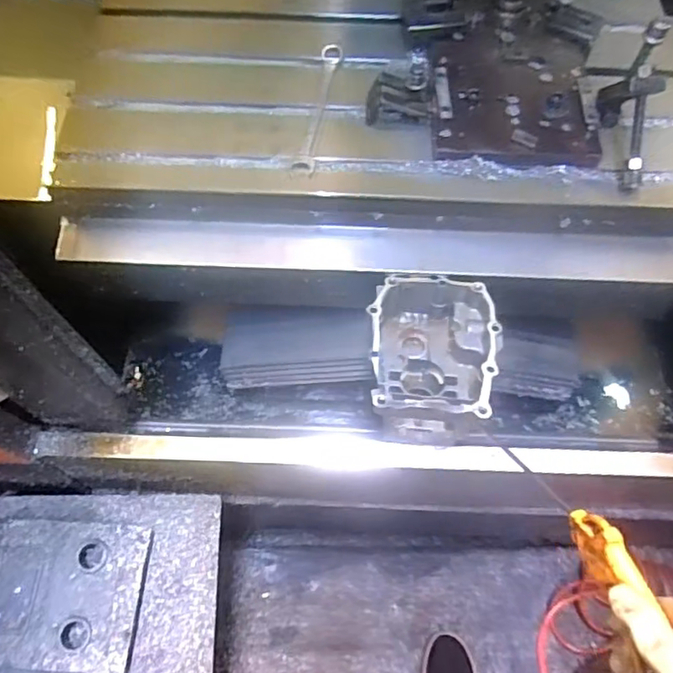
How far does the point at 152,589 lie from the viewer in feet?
3.08

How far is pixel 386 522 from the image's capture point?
56.33 inches

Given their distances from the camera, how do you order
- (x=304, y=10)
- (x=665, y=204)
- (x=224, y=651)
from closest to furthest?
(x=665, y=204)
(x=304, y=10)
(x=224, y=651)

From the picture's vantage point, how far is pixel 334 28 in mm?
954

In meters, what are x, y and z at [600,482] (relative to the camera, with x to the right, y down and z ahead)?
(0.501, 0.277, 1.118)

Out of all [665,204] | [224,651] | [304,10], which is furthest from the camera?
[224,651]

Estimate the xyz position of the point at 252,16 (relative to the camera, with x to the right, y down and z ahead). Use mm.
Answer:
(-138, -525, 966)

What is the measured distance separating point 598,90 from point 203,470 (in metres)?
0.89

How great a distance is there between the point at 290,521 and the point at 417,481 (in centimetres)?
43.1

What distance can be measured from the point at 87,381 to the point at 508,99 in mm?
745

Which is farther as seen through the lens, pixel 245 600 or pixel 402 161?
pixel 245 600

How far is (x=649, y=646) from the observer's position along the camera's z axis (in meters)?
0.41

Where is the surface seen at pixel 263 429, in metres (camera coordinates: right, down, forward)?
(-0.134, 0.171, 1.078)

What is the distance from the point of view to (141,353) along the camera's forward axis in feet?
3.97

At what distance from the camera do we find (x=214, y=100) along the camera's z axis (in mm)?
960

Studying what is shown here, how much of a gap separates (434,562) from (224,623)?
1.566 feet

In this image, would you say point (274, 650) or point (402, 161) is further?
point (274, 650)

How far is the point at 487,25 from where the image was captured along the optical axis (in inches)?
37.21

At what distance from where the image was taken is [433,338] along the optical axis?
93.2 cm

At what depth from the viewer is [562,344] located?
1.08 m

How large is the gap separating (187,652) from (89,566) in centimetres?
20.3

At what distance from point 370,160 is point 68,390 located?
0.54m
